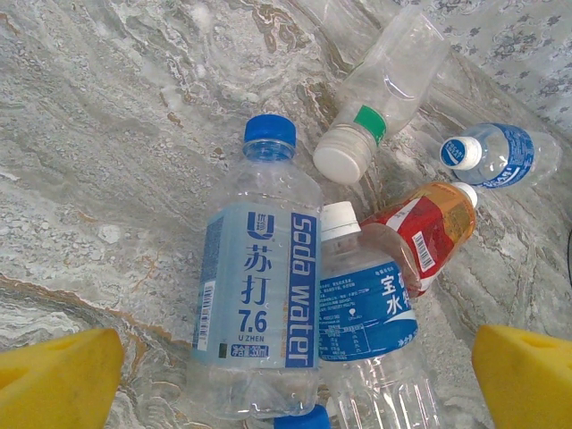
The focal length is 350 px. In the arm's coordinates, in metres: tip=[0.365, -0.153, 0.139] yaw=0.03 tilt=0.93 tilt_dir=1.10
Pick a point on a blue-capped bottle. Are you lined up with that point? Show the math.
Blue-capped bottle: at (255, 340)
Where the gripper would land if lowered vertically: (193, 342)
Offset right in the picture: about 0.020 m
Offset up in the picture: about 0.001 m
Picture right, in the arm's axes = (cos(yaw), sin(yaw)) = (cos(0.03), sin(0.03)) = (1.000, 0.030)
Picture up, in the arm's axes = (-sin(yaw), cos(yaw)) = (-0.030, 1.000)
Move = offset right * picture right + offset up * picture up = 0.020 * (1.000, 0.030) + 0.001 * (-0.030, 1.000) = (0.020, 0.002) m
New position = tip + move = (0.365, -0.153) + (0.020, 0.002) = (0.385, -0.151) m
Distance to move = sqrt(0.020^2 + 0.002^2) = 0.02010 m
Lined up (within 0.02 m)? 0.02010 >= 0.02, so no
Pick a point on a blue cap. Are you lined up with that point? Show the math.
Blue cap: at (274, 127)
Where the gripper would land if lowered vertically: (193, 342)
Offset right in the picture: about 0.033 m
Offset up in the picture: about 0.119 m
Picture right, in the arm's axes = (cos(yaw), sin(yaw)) = (cos(0.03), sin(0.03)) = (1.000, 0.030)
Picture up, in the arm's axes = (-sin(yaw), cos(yaw)) = (-0.030, 1.000)
Move = offset right * picture right + offset up * picture up = 0.033 * (1.000, 0.030) + 0.119 * (-0.030, 1.000) = (0.029, 0.120) m
New position = tip + move = (0.365, -0.153) + (0.029, 0.120) = (0.394, -0.033) m
Distance to move = sqrt(0.029^2 + 0.120^2) = 0.123 m
Lined up (within 0.02 m)? 0.123 >= 0.02, so no
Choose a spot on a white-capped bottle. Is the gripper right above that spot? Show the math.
White-capped bottle: at (493, 155)
Where the gripper would land if lowered vertically: (193, 342)
Offset right in the picture: about 0.256 m
Offset up in the picture: about 0.159 m
Picture right, in the arm's axes = (cos(yaw), sin(yaw)) = (cos(0.03), sin(0.03)) = (1.000, 0.030)
Picture up, in the arm's axes = (-sin(yaw), cos(yaw)) = (-0.030, 1.000)
Move = offset right * picture right + offset up * picture up = 0.256 * (1.000, 0.030) + 0.159 * (-0.030, 1.000) = (0.251, 0.167) m
New position = tip + move = (0.365, -0.153) + (0.251, 0.167) = (0.616, 0.014) m
Distance to move = sqrt(0.251^2 + 0.167^2) = 0.301 m
Lined up (within 0.02 m)? 0.301 >= 0.02, so no
